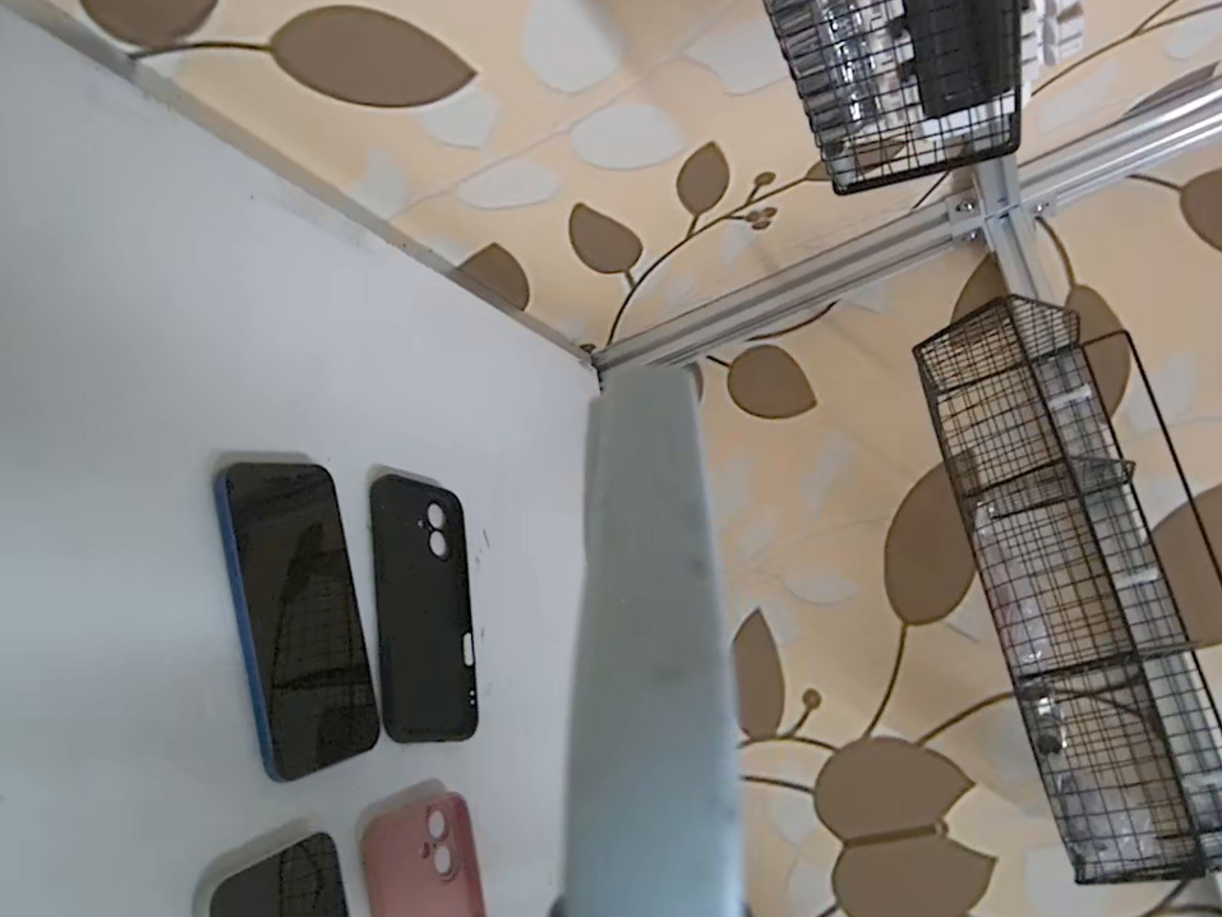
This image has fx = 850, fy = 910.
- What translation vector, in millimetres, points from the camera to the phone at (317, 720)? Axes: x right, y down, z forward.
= [-167, 120, 427]
